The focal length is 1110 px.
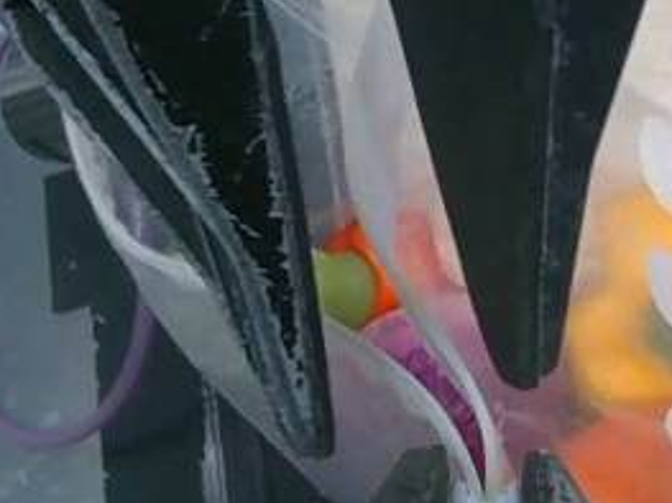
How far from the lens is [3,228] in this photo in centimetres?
52.4

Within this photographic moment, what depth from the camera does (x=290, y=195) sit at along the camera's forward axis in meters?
0.135

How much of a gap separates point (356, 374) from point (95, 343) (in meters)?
0.322

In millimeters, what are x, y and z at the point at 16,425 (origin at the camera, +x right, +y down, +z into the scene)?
(-130, 72, 490)

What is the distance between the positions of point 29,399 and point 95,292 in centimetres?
5.2

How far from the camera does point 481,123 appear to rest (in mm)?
156

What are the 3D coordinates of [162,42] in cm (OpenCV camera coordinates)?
(-1.7, -2.1, 11.5)

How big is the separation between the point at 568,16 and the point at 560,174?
23 millimetres

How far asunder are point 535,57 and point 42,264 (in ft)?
1.324

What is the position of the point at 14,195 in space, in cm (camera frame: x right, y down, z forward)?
(-14.2, -2.6, 52.7)

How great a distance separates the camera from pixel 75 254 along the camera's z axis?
0.506m

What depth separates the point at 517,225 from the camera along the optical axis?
0.154m

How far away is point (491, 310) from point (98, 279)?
0.352 metres

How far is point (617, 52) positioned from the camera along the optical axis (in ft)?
0.451

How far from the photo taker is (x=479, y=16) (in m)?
0.149

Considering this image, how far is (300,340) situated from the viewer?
0.147m

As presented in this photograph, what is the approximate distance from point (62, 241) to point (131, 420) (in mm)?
91

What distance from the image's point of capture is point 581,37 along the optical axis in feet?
0.438
